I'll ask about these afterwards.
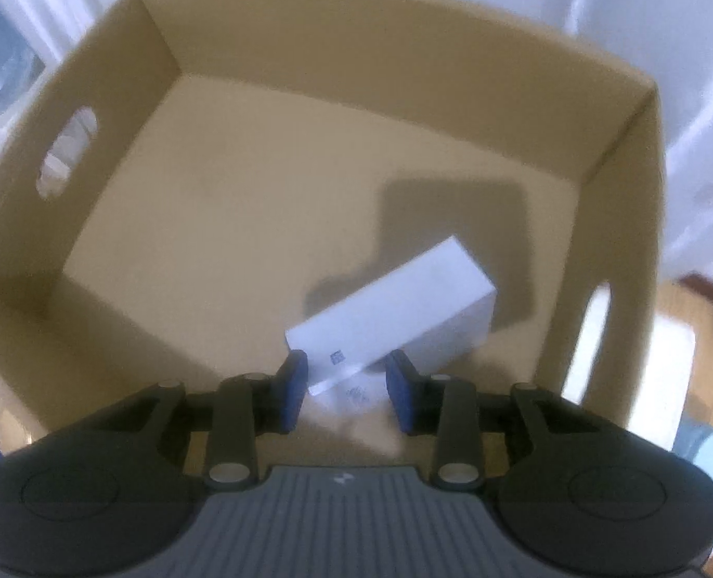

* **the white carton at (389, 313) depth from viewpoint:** 14.2 cm
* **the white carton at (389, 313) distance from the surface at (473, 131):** 17.8 cm
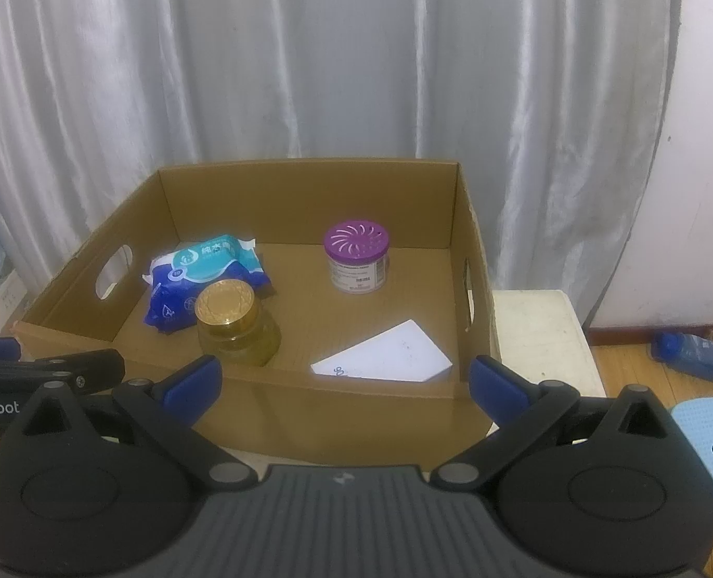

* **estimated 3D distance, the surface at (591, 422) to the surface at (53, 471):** 11.4 cm
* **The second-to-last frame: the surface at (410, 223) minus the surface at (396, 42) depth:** 5.8 cm
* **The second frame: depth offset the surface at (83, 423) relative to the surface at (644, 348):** -93.5 cm
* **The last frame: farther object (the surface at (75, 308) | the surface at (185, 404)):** The surface at (75, 308)
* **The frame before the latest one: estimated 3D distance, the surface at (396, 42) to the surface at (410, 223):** 12.0 cm
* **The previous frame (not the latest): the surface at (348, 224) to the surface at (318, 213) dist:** 2.3 cm
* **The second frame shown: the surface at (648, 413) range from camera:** 7.0 cm
